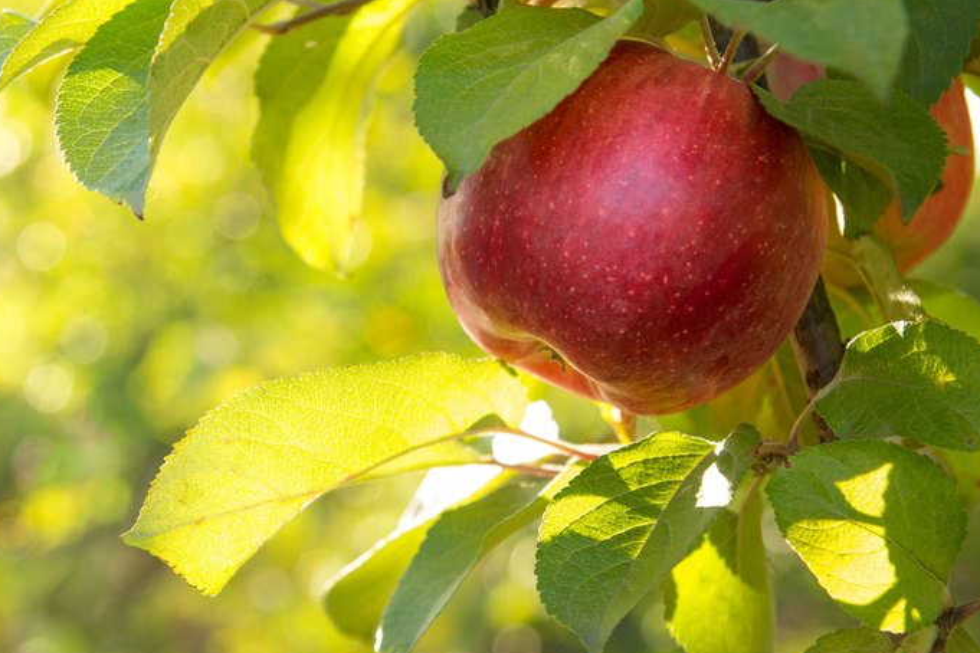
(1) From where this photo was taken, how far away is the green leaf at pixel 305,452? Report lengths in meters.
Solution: Around 0.378 m.
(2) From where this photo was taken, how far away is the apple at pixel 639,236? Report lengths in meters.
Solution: Around 0.339 m.
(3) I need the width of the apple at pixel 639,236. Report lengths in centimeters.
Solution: Around 7.3 cm.
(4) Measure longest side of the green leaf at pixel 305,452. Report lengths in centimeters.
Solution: Around 8.5 cm.
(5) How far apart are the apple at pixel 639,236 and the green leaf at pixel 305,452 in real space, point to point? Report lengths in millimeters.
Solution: Around 86 mm.
